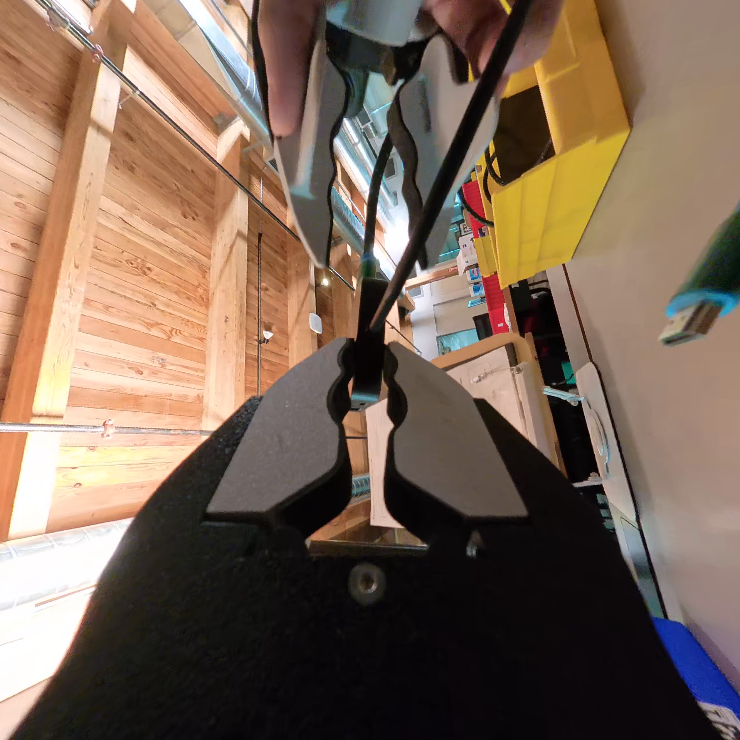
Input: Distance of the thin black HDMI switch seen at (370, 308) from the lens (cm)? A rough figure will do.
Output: 13 centimeters
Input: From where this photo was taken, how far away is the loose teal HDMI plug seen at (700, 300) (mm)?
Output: 78 millimeters
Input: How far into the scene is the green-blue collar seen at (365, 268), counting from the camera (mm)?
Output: 152 millimeters
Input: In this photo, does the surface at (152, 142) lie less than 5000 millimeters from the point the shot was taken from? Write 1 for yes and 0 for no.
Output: 1
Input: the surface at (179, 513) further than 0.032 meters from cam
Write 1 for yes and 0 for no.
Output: 1
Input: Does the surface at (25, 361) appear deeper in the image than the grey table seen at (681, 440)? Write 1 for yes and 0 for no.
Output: 1
